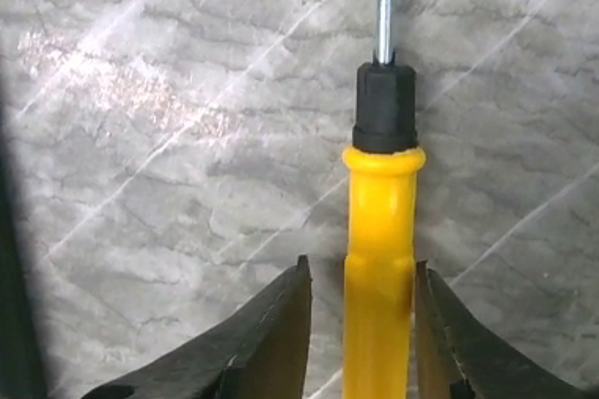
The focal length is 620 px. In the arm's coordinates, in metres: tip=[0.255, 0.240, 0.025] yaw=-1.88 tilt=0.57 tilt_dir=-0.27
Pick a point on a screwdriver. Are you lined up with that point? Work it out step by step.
Screwdriver: pixel (379, 303)
Going straight down, the gripper lands at: (360, 282)
Offset right in the picture ≈ 0.004 m
Offset up in the picture ≈ -0.004 m
Picture right, in the arm's axes = (cos(yaw), sin(yaw)) = (cos(-1.88), sin(-1.88)) = (-0.304, -0.953)
Picture up, in the arm's axes = (-sin(yaw), cos(yaw)) = (0.953, -0.304)
Move = offset right × picture right + offset up × picture up = 0.004 × (-0.304, -0.953) + (-0.004) × (0.953, -0.304) = (-0.005, -0.003) m
New position = tip + move = (0.255, 0.240) + (-0.005, -0.003) = (0.250, 0.237) m
Distance to move = √((-0.005)² + (-0.003)²) = 0.006 m
Lined up (within 0.02 m)? 0.006 < 0.02, so yes
